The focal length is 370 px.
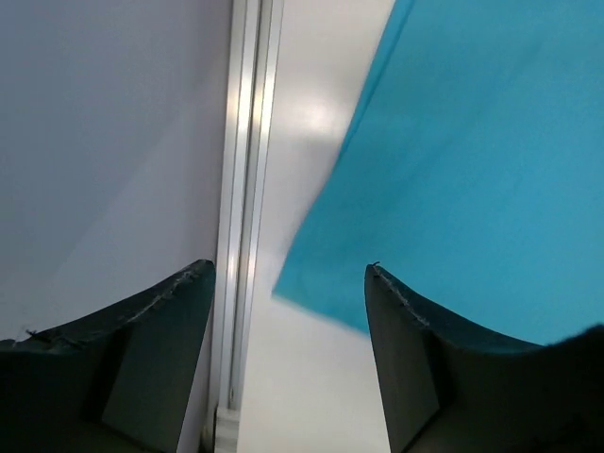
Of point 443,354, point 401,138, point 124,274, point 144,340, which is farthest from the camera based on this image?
point 401,138

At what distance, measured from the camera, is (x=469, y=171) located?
0.842 ft

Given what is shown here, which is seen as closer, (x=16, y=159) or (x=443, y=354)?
(x=443, y=354)

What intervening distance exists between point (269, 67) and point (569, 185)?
221 mm

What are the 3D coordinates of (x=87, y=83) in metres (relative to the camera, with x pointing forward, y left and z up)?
(0.164, 0.096, 0.066)

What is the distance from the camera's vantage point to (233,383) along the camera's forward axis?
1.147 feet

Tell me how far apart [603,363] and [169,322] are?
0.314ft

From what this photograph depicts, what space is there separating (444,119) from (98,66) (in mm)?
206

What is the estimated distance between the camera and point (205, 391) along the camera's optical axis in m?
0.360

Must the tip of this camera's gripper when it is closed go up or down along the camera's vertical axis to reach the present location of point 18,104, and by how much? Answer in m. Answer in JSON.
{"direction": "up", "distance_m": 0.063}

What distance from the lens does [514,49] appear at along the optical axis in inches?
9.05

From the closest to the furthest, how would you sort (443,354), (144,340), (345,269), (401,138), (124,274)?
1. (443,354)
2. (144,340)
3. (124,274)
4. (401,138)
5. (345,269)

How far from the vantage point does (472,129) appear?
248 mm

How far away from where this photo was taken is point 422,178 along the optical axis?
26.3 cm

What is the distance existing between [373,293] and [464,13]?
0.200 m

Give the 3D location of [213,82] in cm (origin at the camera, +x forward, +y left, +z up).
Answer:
(27.6, 6.6, 11.0)

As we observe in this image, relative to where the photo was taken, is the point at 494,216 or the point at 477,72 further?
the point at 494,216

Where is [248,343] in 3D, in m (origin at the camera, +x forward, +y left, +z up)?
(0.331, 0.048, -0.102)

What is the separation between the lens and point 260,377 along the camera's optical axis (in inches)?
13.40

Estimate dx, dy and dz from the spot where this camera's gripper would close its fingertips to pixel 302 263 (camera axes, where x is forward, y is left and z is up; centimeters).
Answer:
(14.8, -0.6, -1.0)

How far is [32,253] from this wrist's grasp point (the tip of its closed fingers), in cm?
10.7

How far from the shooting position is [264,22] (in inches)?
9.90

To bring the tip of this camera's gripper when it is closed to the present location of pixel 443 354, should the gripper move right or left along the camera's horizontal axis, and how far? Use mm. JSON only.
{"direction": "right", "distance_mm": 31}

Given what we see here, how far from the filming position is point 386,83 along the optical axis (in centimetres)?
24.6

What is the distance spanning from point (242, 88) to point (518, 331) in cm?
28.2

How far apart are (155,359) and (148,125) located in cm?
16.4

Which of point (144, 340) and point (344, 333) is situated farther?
point (344, 333)
